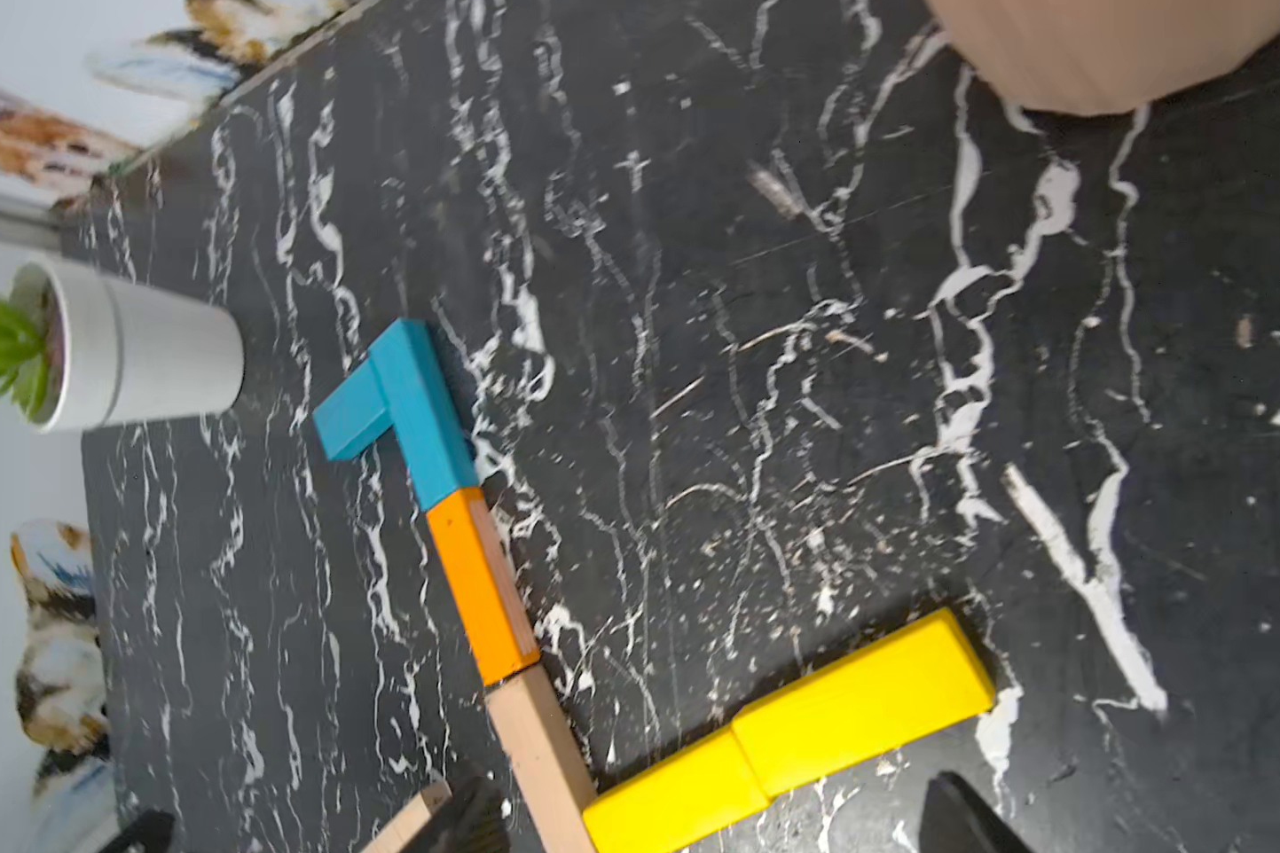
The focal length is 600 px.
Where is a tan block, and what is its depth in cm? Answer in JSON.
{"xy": [530, 720], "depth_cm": 27.8}
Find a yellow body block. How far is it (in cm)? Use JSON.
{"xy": [908, 687], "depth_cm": 19.8}
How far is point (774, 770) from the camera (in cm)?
22.2
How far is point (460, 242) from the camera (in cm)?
30.5
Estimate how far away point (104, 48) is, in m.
0.376
